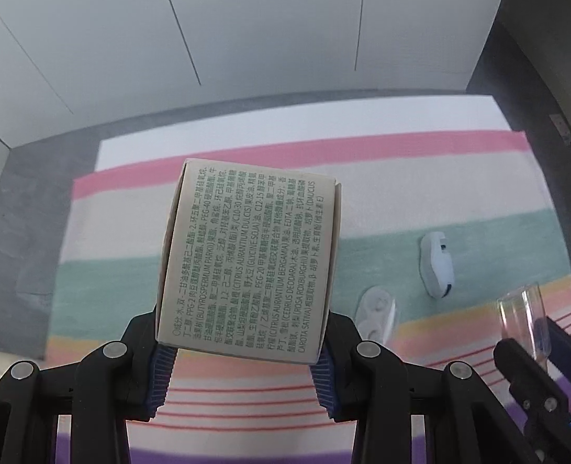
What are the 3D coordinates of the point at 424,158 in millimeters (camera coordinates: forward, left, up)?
(329, -157, 78)

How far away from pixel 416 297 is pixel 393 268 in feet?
0.12

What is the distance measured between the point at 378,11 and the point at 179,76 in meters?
0.59

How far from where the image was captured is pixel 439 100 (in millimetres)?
361

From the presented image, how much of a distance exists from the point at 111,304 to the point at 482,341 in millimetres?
366

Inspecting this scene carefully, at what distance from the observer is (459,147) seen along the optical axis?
334 millimetres

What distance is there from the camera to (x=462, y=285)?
278 millimetres

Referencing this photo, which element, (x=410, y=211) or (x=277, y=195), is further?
(x=410, y=211)

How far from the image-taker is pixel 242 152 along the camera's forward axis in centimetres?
33.9

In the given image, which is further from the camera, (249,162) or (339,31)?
(339,31)

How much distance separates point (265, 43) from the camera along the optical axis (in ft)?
2.46

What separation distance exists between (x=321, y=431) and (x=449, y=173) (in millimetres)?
287

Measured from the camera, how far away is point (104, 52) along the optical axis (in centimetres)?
67.5

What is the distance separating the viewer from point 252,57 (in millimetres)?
792

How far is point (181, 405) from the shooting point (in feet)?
0.81

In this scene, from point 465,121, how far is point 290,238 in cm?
37.5

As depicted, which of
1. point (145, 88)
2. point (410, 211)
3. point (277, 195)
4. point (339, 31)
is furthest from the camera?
point (145, 88)

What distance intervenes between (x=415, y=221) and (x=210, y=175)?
0.26 meters

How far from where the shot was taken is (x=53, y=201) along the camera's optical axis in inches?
33.19

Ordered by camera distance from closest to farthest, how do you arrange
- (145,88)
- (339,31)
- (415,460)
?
(415,460)
(339,31)
(145,88)

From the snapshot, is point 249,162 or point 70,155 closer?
point 249,162

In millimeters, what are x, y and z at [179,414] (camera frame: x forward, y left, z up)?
(244, 88, -166)

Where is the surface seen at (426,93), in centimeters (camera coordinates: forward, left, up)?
(94.6, -49.4, 45.1)
